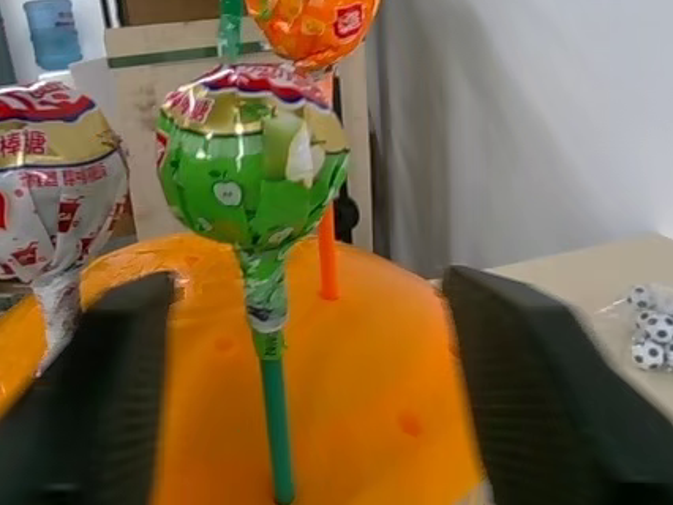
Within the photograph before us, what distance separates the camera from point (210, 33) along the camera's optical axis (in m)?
0.913

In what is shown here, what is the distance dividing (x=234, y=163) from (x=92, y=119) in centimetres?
2.9

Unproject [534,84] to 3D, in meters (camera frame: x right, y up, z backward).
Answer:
(0.281, 0.241, -0.915)

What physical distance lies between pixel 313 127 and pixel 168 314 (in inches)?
1.52

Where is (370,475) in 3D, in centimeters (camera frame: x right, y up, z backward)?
(0.7, -4.8, -13.4)

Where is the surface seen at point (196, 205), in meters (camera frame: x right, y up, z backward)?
(-0.024, 0.008, -0.106)

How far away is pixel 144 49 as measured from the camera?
89.9 centimetres

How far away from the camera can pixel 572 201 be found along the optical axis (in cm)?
90.6

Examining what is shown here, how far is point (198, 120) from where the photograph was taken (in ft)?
0.343

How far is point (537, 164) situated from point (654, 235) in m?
0.219

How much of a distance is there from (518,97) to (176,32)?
51.8cm

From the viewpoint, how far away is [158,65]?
91.5cm

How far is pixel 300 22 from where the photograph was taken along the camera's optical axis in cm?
15.1

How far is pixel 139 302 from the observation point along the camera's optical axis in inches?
3.51

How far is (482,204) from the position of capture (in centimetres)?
111.7

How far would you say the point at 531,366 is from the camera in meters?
0.075

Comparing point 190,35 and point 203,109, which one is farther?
point 190,35

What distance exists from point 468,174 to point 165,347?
1.087 m

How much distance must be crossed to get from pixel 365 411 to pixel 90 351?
0.265ft
